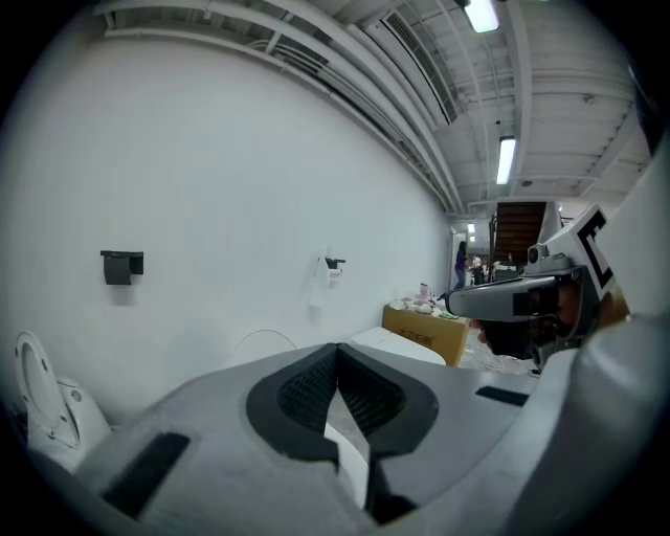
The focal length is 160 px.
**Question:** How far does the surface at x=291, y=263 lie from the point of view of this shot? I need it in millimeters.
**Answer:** 946 mm

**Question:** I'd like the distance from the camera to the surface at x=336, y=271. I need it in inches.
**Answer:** 42.3 in

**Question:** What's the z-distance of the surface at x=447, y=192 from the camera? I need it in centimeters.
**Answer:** 258.2 cm

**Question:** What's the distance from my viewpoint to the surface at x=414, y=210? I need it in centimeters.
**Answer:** 212.0 cm

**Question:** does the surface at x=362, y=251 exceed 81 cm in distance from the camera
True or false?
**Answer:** true

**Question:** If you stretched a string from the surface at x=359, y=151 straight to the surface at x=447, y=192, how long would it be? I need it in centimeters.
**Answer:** 239.5 cm

